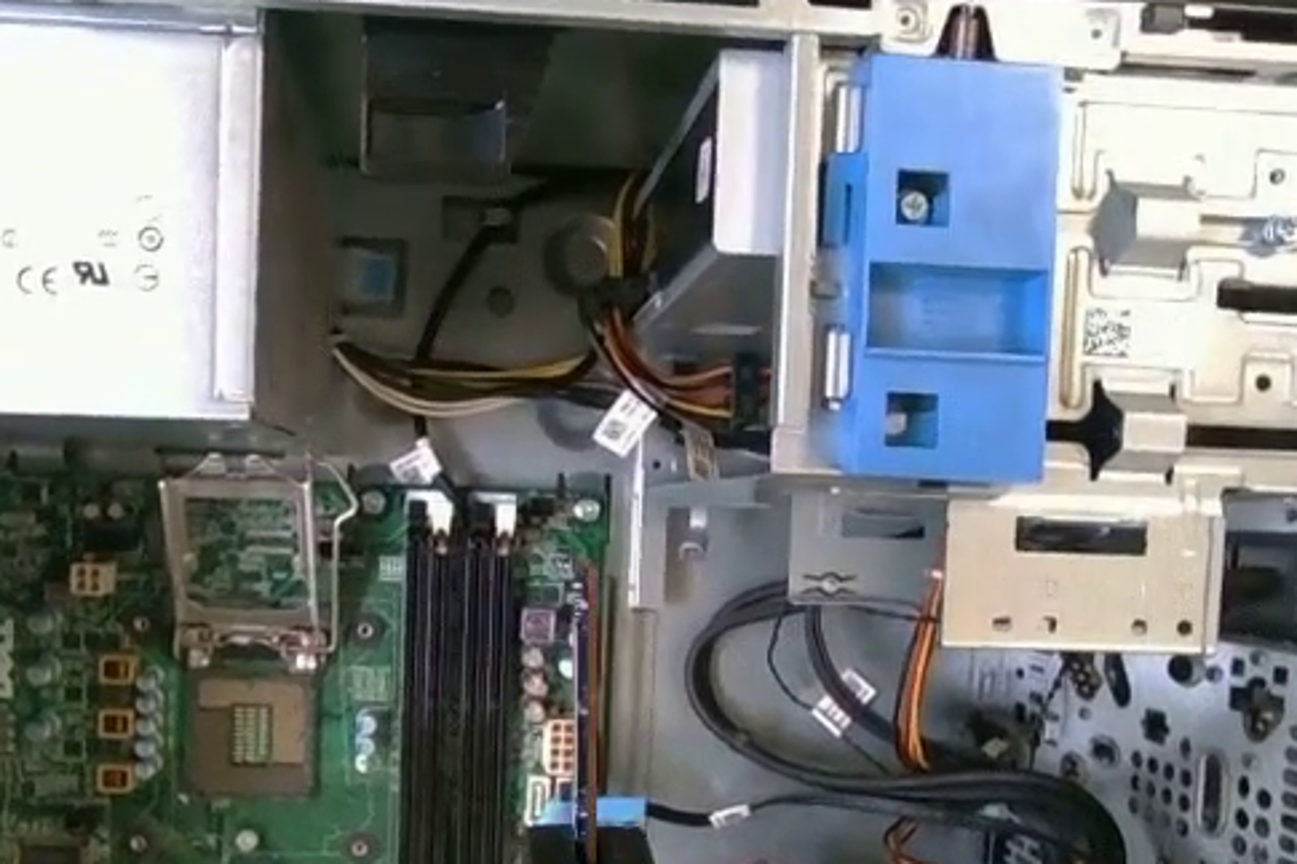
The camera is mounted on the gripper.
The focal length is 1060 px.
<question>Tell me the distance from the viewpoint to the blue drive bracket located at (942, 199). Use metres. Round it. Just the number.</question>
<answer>0.21</answer>
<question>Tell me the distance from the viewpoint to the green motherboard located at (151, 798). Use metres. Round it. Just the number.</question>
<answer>0.36</answer>
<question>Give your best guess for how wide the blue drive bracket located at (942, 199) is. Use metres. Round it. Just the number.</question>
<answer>0.04</answer>
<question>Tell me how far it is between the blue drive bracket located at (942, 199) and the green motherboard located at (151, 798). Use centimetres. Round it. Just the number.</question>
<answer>30</answer>
